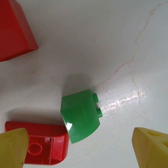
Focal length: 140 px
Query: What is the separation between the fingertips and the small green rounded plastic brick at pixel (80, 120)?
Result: About 2.1 centimeters
